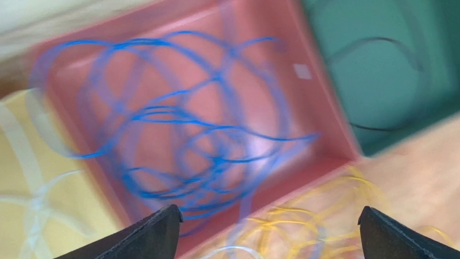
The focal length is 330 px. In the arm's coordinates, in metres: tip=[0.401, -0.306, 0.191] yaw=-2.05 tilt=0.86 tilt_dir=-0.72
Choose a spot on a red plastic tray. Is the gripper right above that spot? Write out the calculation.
Red plastic tray: at (267, 11)
Spot straight below the gripper: (221, 185)
Gap right in the image ≈ 0.036 m
Gap up in the image ≈ 0.159 m
Image right, in the arm's axes = (cos(yaw), sin(yaw)) = (cos(-2.05), sin(-2.05)) = (-0.461, -0.887)
Image up, in the arm's axes = (-sin(yaw), cos(yaw)) = (0.887, -0.461)
Move = gap right × image right + gap up × image up = 0.036 × (-0.461, -0.887) + 0.159 × (0.887, -0.461) = (0.124, -0.105) m
New position = tip + move = (0.401, -0.306) + (0.124, -0.105) = (0.525, -0.411) m
Distance to move = √(0.124² + (-0.105)²) = 0.162 m
Lined up (within 0.02 m)? 0.162 ≥ 0.02, so no
